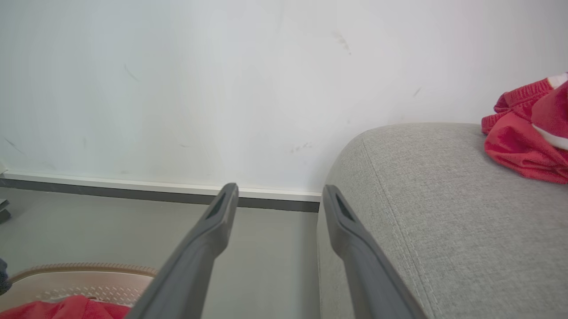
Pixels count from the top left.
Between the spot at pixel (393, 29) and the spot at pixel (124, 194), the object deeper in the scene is the spot at pixel (124, 194).
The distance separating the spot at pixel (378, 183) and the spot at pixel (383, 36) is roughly 29.6 centimeters.
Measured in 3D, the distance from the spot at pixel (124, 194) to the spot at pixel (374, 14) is 77.8 centimeters.
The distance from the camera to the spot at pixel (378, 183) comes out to 23.0 centimeters.
